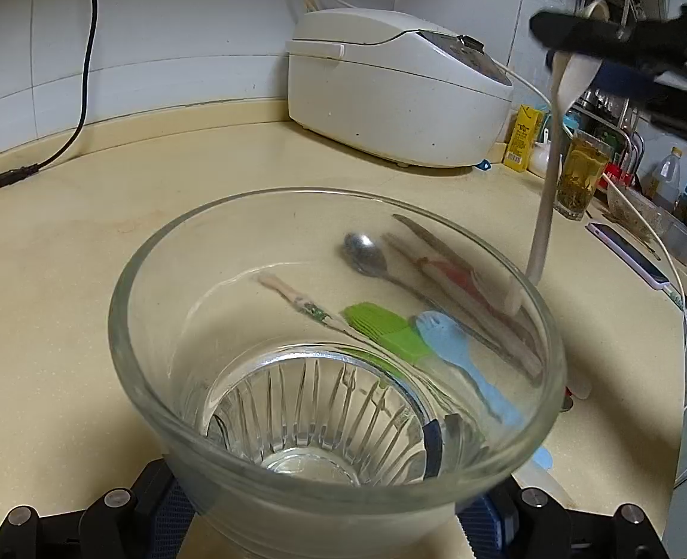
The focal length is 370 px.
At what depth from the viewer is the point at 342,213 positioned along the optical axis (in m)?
0.131

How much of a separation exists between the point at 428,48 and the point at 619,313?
0.347 metres

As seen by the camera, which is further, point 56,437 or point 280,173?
point 280,173

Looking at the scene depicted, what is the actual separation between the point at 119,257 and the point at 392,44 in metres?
0.366

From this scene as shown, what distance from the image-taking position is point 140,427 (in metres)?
0.140

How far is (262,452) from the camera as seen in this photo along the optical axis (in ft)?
0.437

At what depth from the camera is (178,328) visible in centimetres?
9.9

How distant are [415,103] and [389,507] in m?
0.432

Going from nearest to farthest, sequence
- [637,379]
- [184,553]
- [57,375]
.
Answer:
[184,553]
[57,375]
[637,379]

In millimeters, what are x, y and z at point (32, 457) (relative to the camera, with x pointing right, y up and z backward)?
(-146, -78, -110)

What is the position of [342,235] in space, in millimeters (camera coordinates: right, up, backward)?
(0, 16, -132)

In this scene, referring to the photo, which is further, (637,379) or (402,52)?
(402,52)

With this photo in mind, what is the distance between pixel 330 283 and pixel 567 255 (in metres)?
0.357

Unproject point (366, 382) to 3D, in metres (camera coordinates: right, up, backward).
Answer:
(0.009, -0.039, -0.137)

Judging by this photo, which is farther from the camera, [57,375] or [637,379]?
[637,379]

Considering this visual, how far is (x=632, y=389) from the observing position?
0.210m

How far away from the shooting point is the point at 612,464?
0.510 feet

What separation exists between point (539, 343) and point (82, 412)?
19.3 cm

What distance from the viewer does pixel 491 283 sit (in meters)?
0.113

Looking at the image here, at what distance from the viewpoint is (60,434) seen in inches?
4.88

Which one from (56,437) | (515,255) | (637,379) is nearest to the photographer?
(56,437)

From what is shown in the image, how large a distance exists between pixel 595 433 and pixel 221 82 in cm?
64.6

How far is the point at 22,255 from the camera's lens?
225 millimetres
